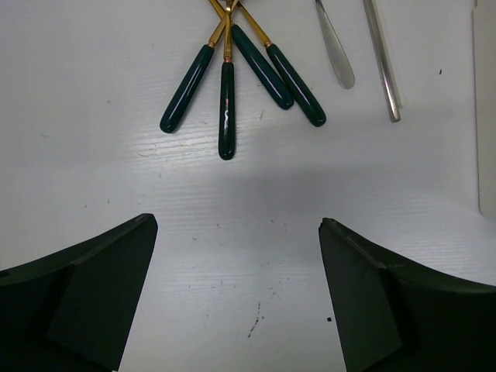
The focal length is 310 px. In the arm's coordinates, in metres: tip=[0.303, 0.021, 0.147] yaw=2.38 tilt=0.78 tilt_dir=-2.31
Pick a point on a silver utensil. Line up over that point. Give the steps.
Silver utensil: pixel (342, 66)
Going straight down, the gripper lands at: (245, 192)
Error right in the image ~ 0.084 m
Error up in the image ~ 0.112 m
Image right, in the arm's axes = (cos(yaw), sin(yaw)) = (cos(2.38), sin(2.38)) = (-0.724, 0.690)
Image up, in the arm's axes = (-sin(yaw), cos(yaw)) = (-0.690, -0.724)
Move = error right * image right + error up * image up = 0.084 * (-0.724, 0.690) + 0.112 * (-0.690, -0.724) = (-0.138, -0.023) m
Target = tip + move = (0.303, 0.021) + (-0.138, -0.023) = (0.165, -0.002) m
Distance to move = sqrt((-0.138)**2 + (-0.023)**2) = 0.140 m
Lined up to begin with (within 0.02 m)? 0.140 >= 0.02, so no
